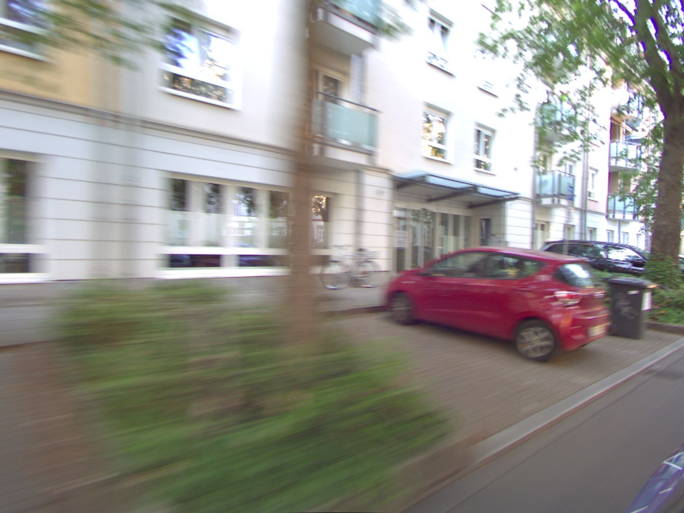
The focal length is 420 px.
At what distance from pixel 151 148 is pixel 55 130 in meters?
1.50

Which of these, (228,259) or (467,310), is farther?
(228,259)

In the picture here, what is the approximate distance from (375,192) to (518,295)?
6246 mm

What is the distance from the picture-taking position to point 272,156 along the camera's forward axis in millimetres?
9546

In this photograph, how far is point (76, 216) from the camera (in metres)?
7.09

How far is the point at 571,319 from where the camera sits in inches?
221

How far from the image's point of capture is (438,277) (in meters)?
7.08

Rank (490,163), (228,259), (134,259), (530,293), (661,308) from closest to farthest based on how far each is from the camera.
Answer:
(530,293) < (134,259) < (661,308) < (228,259) < (490,163)

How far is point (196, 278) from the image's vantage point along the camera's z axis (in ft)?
17.4

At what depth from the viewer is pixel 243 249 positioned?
30.6 ft

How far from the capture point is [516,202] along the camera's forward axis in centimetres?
1680

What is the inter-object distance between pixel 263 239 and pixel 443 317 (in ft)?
14.9

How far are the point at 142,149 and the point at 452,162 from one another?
970 centimetres

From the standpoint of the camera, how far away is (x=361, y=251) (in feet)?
36.7

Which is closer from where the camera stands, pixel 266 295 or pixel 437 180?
pixel 266 295

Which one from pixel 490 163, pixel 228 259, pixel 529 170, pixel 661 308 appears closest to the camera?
pixel 661 308

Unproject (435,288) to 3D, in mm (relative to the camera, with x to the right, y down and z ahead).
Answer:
(1552, 518, 7076)

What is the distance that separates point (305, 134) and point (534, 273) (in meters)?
4.43

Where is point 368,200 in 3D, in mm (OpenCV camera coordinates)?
(728, -1471, 11529)

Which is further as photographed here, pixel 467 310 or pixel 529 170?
pixel 529 170

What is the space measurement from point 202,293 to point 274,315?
191 centimetres

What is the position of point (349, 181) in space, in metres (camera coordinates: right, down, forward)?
(0.21, -1.88, 11.08)

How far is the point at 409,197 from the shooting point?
580 inches
